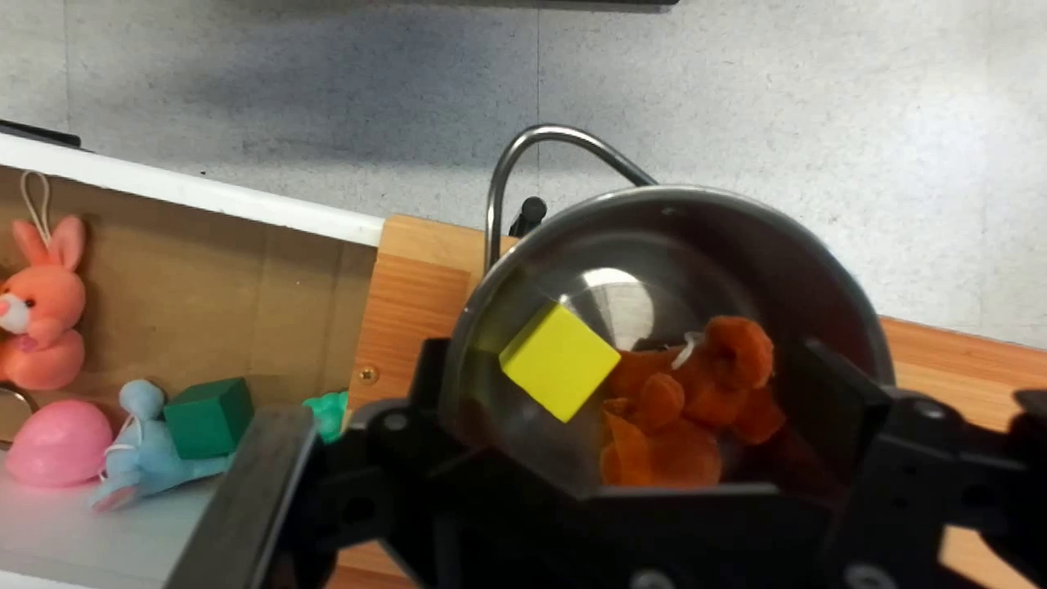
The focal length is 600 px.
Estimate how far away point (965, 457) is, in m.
0.113
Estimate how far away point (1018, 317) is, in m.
0.840
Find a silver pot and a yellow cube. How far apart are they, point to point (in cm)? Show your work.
Silver pot: pixel (659, 256), depth ≈ 20.9 cm
Yellow cube: pixel (558, 361), depth ≈ 20.8 cm
Difference across the image ≈ 5.1 cm
Depth difference = 20.9 - 20.8 = 0.1 cm
Distance = √(difference across the image² + depth difference²) = √(5.1² + 0.1²) = 5.1 cm
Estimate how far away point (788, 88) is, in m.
0.809
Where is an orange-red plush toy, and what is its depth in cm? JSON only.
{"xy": [689, 391], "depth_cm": 20.7}
